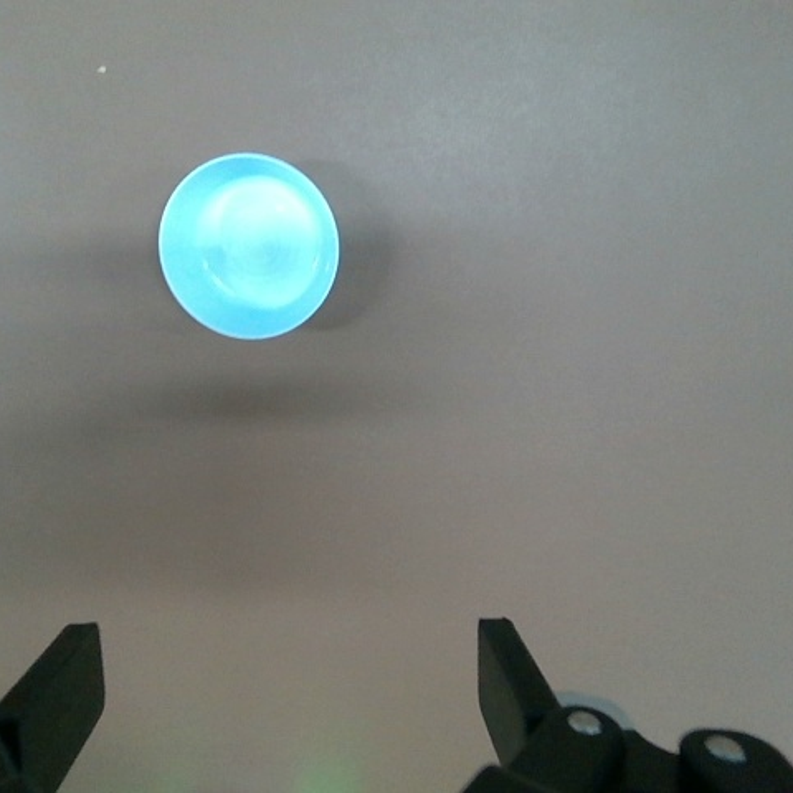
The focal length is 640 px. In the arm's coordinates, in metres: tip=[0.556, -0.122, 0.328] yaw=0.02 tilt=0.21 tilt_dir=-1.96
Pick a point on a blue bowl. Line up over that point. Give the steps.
Blue bowl: at (250, 248)
Going straight down, the gripper lands at: (350, 342)
Gap right in the picture: about -0.072 m
Gap up in the picture: about 0.070 m
Picture right, in the arm's axes = (cos(yaw), sin(yaw)) = (cos(0.02), sin(0.02)) = (1.000, 0.020)
Picture up, in the arm's axes = (-sin(yaw), cos(yaw)) = (-0.020, 1.000)
Move = gap right * picture right + gap up * picture up = -0.072 * (1.000, 0.020) + 0.070 * (-0.020, 1.000) = (-0.073, 0.069) m
New position = tip + move = (0.556, -0.122) + (-0.073, 0.069) = (0.483, -0.053) m
Length of the move = sqrt((-0.073)^2 + 0.069^2) = 0.100 m
Lined up to begin with (within 0.02 m)? 0.100 >= 0.02, so no
